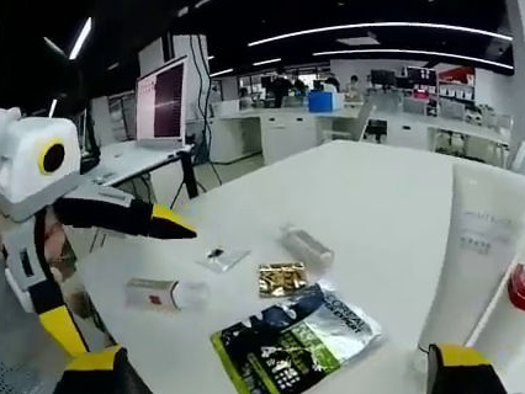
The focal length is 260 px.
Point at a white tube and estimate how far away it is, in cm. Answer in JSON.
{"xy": [493, 203], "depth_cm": 11.4}
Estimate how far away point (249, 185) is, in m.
0.685
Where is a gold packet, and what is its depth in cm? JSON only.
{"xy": [282, 280], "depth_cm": 33.8}
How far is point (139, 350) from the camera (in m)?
0.247
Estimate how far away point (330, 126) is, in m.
2.670
